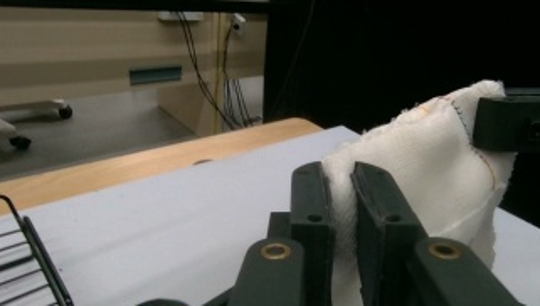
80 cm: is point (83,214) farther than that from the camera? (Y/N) N
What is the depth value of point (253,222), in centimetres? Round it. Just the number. 39
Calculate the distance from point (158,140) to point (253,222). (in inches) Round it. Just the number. 61
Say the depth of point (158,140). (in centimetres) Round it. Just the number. 183
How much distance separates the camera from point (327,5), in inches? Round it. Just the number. 55
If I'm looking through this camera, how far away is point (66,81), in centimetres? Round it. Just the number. 134
